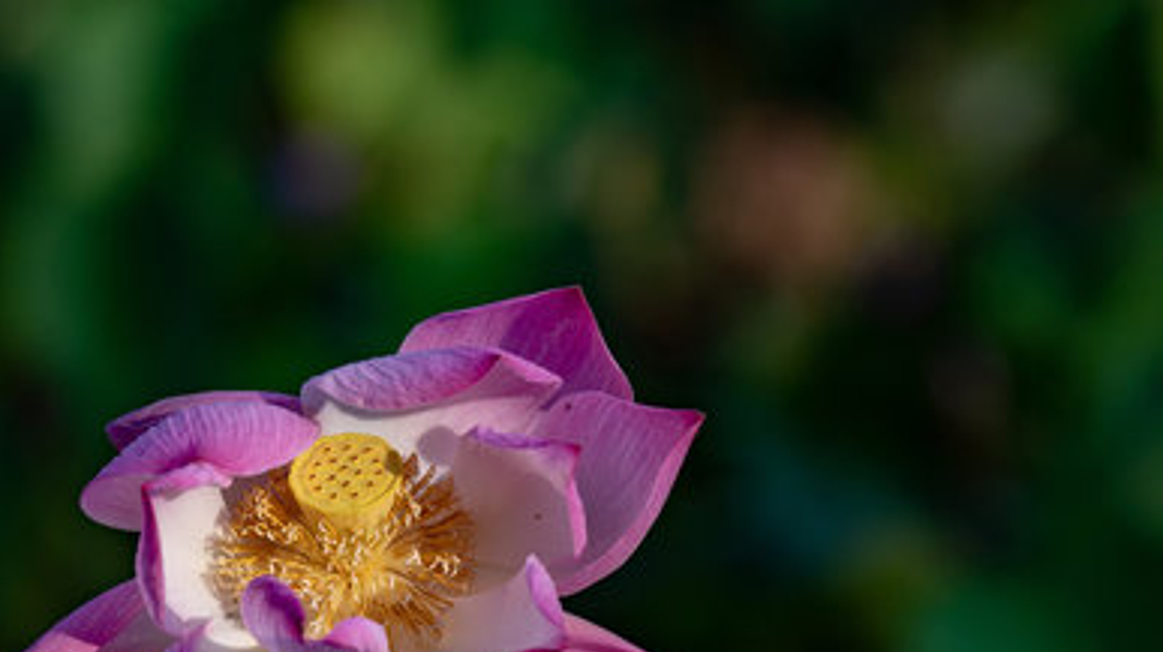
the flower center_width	6.3 cm.
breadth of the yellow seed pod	2.7 cm.
